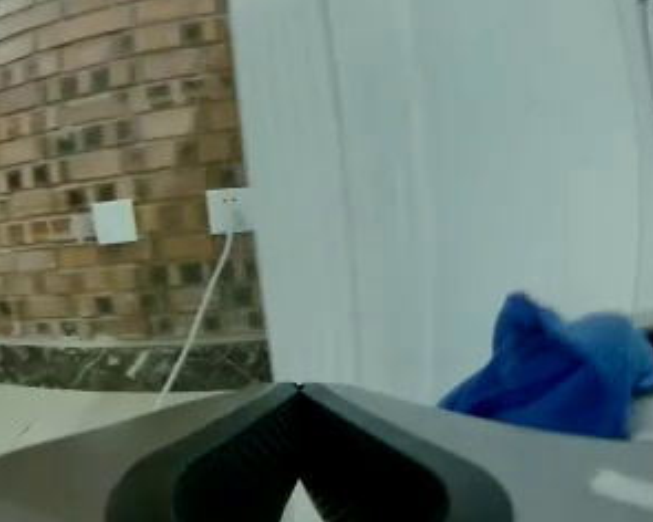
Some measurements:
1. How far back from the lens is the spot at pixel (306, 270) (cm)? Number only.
18.1
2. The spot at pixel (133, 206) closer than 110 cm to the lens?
Yep.
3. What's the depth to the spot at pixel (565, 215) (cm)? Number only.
20.4
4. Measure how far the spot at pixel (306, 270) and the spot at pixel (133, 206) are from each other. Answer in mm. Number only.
561
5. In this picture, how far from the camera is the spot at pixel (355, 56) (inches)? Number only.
6.1
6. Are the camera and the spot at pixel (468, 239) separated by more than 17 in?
Nope.
